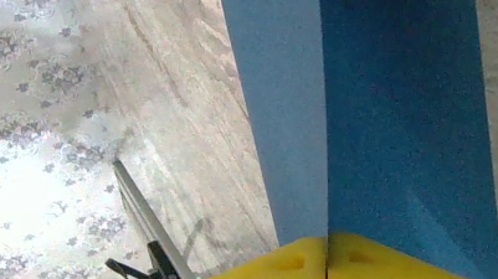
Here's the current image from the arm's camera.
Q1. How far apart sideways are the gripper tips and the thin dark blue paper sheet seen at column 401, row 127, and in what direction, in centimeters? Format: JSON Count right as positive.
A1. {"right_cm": 1.5}

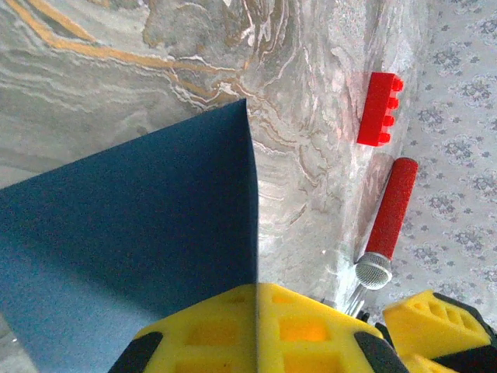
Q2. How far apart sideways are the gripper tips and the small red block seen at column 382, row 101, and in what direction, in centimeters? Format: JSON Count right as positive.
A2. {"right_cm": 11.0}

